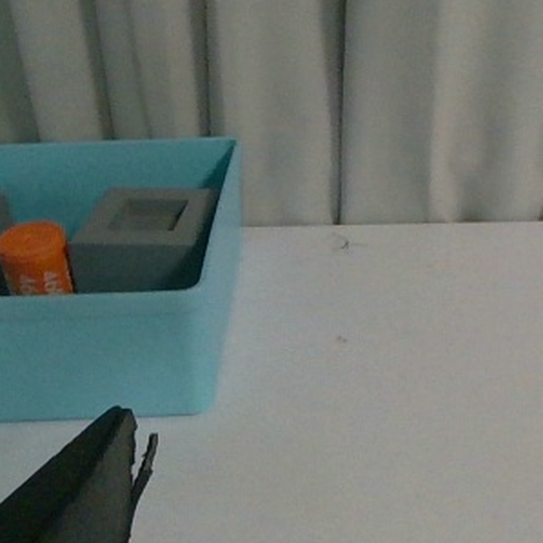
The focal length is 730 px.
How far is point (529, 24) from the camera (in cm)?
59.1
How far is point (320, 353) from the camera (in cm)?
53.4
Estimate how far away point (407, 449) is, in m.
0.452
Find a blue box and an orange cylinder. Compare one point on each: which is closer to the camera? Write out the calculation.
Blue box: pixel (164, 336), depth ~ 43.0 cm
Orange cylinder: pixel (31, 249), depth ~ 49.1 cm
Depths: 43.0 < 49.1
Closer to the camera: blue box
